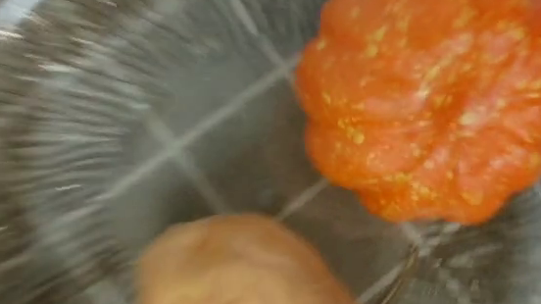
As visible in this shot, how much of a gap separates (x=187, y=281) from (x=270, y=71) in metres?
0.089

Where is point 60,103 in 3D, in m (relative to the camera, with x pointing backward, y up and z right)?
(-0.285, 0.015, -0.067)

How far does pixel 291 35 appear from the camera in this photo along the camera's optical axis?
0.300m

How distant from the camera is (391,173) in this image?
25.3 centimetres

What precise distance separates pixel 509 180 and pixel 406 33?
5.4 centimetres

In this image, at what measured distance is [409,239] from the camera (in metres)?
0.307

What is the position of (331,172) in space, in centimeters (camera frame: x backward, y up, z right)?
(-26.0, -0.6, 1.8)

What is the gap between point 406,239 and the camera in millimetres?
307

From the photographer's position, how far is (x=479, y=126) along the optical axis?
25.4 cm

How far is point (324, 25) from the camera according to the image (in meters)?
0.259

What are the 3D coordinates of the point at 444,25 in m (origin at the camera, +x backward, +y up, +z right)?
(-0.246, 0.035, 0.048)

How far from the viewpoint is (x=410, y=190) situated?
25.6 cm

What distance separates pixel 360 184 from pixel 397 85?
0.105 feet

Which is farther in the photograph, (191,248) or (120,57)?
(120,57)

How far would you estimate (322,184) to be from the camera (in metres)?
0.304

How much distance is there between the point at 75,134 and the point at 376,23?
0.345ft

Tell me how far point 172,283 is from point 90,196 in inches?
2.43

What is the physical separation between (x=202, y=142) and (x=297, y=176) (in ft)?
0.113

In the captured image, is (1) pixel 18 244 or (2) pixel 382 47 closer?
(2) pixel 382 47

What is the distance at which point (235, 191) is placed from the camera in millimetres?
299
